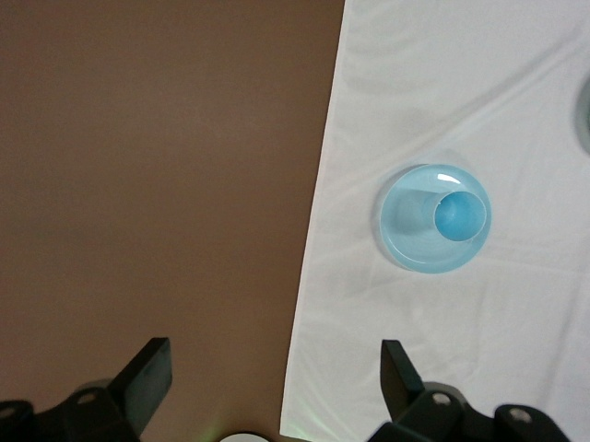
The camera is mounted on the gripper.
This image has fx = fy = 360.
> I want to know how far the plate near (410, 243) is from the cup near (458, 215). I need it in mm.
About 91 mm
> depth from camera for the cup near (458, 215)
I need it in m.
About 0.56 m
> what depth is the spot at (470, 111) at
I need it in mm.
About 575 mm
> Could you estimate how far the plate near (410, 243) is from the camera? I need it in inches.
About 24 in
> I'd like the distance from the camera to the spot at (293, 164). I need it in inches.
About 24 in
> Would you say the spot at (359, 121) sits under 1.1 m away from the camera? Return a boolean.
True
